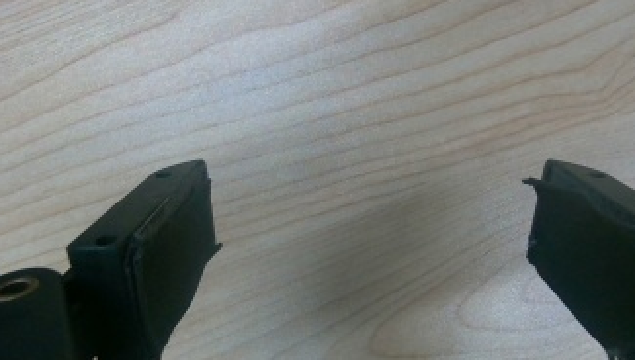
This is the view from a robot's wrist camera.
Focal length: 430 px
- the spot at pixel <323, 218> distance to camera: 0.141 m.
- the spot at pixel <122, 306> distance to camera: 0.073 m.
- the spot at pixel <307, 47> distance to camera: 0.148 m.
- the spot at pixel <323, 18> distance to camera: 0.148 m.
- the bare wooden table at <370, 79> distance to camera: 0.144 m.
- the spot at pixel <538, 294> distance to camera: 0.129 m.
